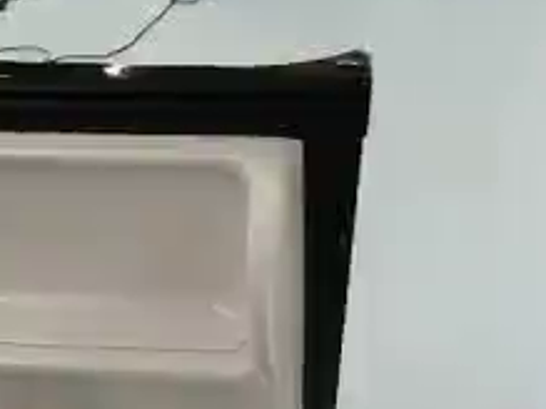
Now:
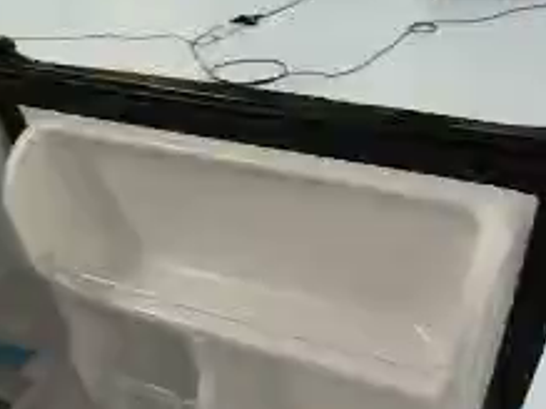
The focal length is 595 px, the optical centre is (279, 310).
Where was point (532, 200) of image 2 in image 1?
[295, 145]
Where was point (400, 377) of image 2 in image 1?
[206, 363]
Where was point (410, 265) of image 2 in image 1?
[189, 239]
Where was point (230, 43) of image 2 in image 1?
out of view
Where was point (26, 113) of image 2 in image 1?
out of view
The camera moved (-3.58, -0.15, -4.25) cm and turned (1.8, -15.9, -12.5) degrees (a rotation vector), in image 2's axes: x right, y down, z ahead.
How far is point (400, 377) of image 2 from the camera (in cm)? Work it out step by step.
In image 1: (206, 363)
Lens distortion: small
With the camera's turn undone = (206, 363) rotated by (-1.8, 15.9, 12.5) degrees = (359, 383)
Shift in x = 359 - 400 = -41 px
Pixels from centre = 359 - 279 = 80 px
Depth = (focal length * move right - pixels from centre * move ahead) / shift = (595 * (-3.58) - 80 * (-4.25)) / (-41) = (-2130.1 - (-340)) / (-41) = -1790.1 / (-41) = 43.7 cm
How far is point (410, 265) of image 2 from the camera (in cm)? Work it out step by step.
In image 1: (189, 239)
Lens distortion: small
With the camera's turn undone = (189, 239) rotated by (-1.8, 15.9, 12.5) degrees = (369, 258)
Shift in x = 369 - 410 = -41 px
Pixels from centre = 369 - 279 = 90 px
Depth = (focal length * move right - pixels from centre * move ahead) / shift = (595 * (-3.58) - 90 * (-4.25)) / (-41) = (-2130.1 - (-382.5)) / (-41) = -1747.6 / (-41) = 42.6 cm
